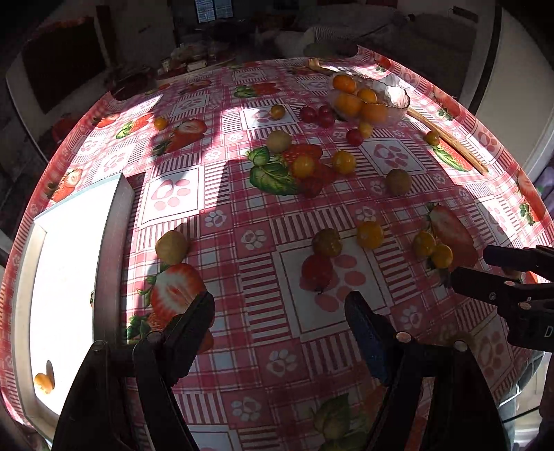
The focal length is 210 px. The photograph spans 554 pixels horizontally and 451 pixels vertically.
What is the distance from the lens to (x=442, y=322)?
0.395 feet

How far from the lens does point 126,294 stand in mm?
144

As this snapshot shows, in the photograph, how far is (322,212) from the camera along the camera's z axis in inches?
6.98

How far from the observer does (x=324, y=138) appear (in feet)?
0.766

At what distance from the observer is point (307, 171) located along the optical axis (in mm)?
188

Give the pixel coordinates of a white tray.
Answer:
(69,243)

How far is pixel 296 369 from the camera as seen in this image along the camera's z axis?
0.382 ft

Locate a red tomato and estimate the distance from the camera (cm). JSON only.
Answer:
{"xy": [316, 270], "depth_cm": 13.2}

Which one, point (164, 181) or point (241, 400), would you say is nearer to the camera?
point (241, 400)

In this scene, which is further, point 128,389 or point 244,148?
point 244,148

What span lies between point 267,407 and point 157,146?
327 mm

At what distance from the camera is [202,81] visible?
39.8 centimetres

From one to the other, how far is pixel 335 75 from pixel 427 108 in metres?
0.224

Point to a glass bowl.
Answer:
(401, 101)

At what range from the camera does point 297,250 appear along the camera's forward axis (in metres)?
0.160

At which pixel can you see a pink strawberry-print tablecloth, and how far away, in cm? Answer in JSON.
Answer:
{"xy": [242, 215], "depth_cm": 17.9}

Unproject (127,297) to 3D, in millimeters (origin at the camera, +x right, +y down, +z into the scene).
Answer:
(-127, 51, 142)

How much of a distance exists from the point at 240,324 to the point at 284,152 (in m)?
0.177

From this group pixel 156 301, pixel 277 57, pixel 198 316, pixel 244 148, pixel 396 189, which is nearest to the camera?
pixel 198 316

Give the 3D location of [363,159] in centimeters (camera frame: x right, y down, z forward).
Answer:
(9.3, -8.6, 21.2)

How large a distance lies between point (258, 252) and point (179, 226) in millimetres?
79
